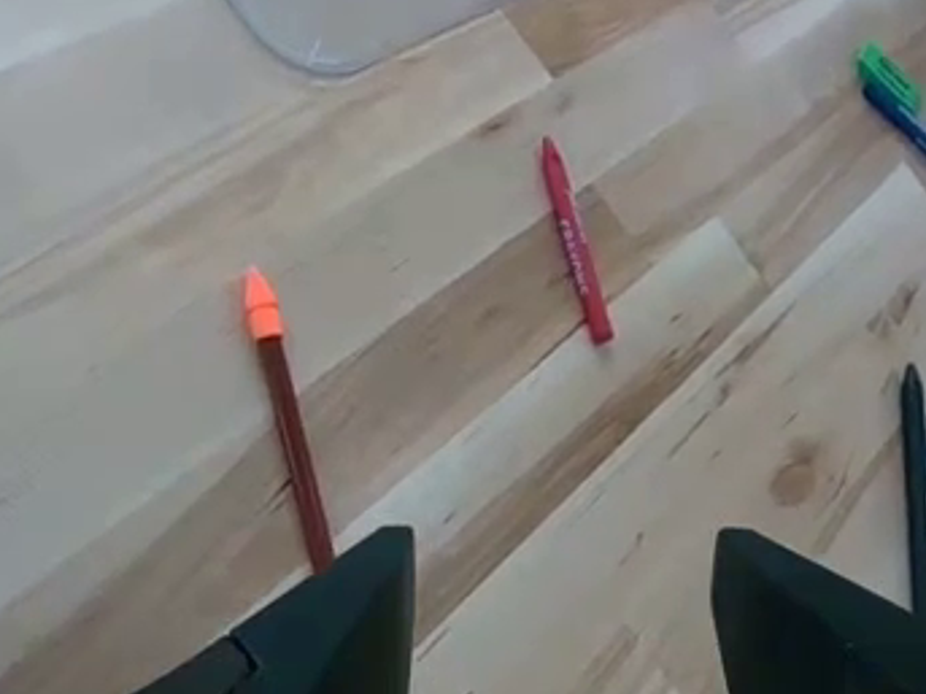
In the wrist camera view, aligning the jaws with the pencil at x=921, y=579 takes a move of 0.178 meters to the right and 0.145 meters down.
Relative to my fingers, the red crayon at x=581, y=265 is on my right.
Moving straight along its axis, the tool tip reaches the level of the red crayon at x=581, y=265 after 0.251 meters.
